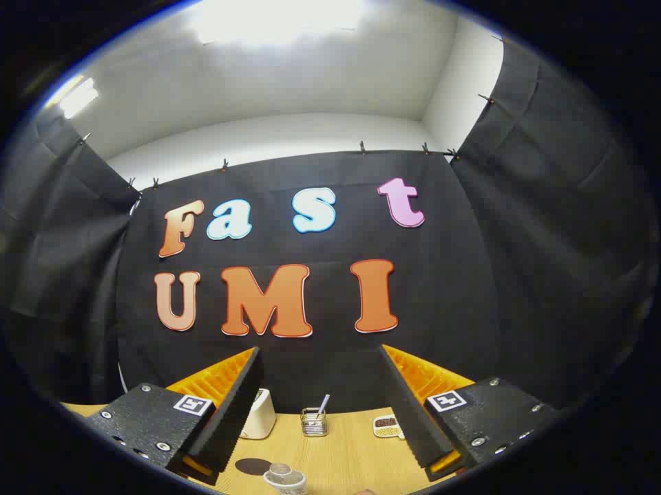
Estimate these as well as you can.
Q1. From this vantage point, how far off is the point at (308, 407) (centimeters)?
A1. 58.0 cm

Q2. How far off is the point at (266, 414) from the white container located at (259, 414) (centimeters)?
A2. 5.7 cm

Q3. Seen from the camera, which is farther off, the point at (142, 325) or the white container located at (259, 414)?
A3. the point at (142, 325)

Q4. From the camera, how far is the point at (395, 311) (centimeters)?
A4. 71.2 cm

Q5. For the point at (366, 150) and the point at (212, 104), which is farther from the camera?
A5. the point at (212, 104)

